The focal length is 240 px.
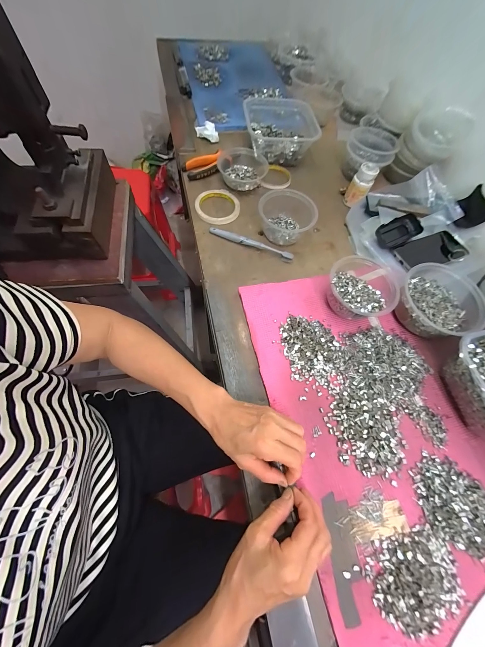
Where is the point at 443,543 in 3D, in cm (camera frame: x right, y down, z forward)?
(25.6, 28.0, 30.6)

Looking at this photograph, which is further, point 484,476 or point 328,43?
point 328,43

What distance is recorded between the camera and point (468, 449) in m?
0.360

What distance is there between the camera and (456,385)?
14.49 inches

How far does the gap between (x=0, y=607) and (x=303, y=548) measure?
0.249 meters

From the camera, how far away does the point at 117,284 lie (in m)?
0.515

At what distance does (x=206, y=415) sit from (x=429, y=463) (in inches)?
12.86

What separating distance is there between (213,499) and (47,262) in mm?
905

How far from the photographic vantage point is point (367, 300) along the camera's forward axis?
39.9 cm

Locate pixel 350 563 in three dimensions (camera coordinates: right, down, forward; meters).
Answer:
(0.132, 0.292, 0.292)

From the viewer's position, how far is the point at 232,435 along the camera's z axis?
0.937ft

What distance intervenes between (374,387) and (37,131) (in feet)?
2.132

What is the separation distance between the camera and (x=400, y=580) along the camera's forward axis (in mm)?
283

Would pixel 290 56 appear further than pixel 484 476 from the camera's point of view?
Yes

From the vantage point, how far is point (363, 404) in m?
0.362

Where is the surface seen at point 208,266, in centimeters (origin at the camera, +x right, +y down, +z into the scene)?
(-6.7, -11.0, 47.1)

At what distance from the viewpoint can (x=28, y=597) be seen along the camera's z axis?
19.8 cm

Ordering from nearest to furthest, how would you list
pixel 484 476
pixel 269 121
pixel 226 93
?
pixel 484 476
pixel 269 121
pixel 226 93

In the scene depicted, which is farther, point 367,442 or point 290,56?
point 290,56

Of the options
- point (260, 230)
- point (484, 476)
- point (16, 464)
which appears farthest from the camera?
point (260, 230)

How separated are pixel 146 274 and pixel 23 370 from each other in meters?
0.916

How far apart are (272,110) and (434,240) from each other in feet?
1.695

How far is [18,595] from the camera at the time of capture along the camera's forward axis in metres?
0.194
